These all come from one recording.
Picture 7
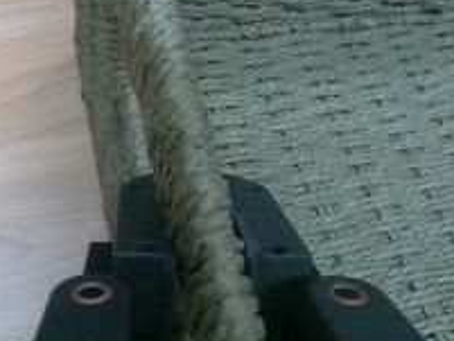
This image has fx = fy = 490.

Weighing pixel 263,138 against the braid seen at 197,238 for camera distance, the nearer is the braid seen at 197,238.
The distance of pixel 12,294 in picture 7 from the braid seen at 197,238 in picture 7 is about 0.11 m.
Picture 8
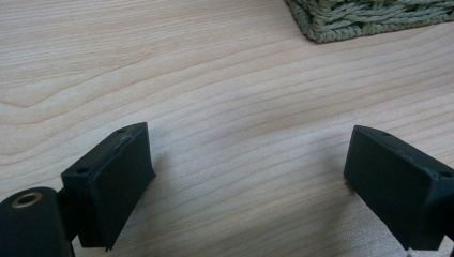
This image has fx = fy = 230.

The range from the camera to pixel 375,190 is 0.07 m.
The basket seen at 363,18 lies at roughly 0.12 m from the camera.
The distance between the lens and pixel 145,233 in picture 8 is 0.09 m.
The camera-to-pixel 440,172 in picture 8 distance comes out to 0.06 m.
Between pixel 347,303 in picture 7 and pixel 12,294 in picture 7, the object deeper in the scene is pixel 12,294 in picture 7.
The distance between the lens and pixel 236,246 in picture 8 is 0.09 m.
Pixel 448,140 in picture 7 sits 0.24 m from the camera.
